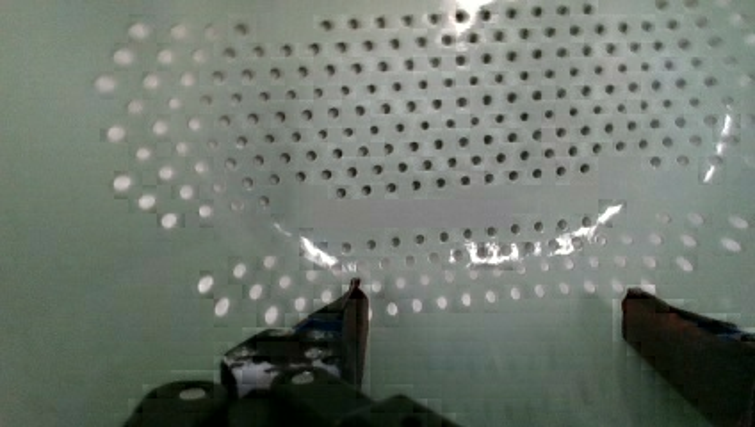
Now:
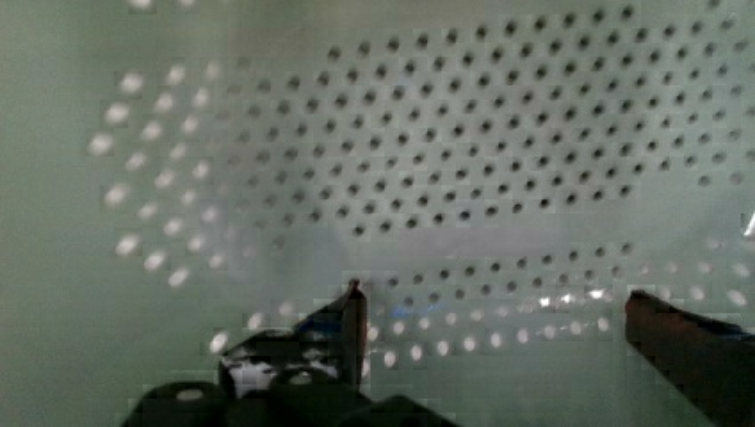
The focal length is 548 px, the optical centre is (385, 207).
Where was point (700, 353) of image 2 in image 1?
on the gripper
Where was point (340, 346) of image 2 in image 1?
on the gripper
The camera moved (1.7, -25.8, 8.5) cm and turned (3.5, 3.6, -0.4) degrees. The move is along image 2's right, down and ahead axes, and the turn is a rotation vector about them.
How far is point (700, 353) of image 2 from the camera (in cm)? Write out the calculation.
In image 1: it moves with the camera, so can't triangulate
Depth ≈ 13.3 cm
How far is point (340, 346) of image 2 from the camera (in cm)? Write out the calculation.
In image 1: it moves with the camera, so can't triangulate
Depth ≈ 11.9 cm
